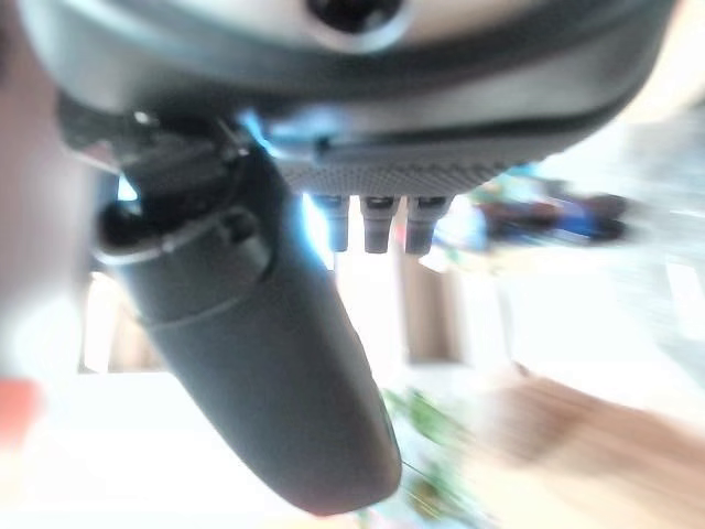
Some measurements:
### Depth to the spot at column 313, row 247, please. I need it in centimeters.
6.3 centimeters

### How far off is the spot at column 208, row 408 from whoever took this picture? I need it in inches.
2.6 inches

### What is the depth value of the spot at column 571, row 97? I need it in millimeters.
49 millimeters

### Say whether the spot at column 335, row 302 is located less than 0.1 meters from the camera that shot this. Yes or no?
yes

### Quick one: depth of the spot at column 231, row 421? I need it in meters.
0.068 meters

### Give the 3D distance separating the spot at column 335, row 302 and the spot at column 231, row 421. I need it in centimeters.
3.2 centimeters

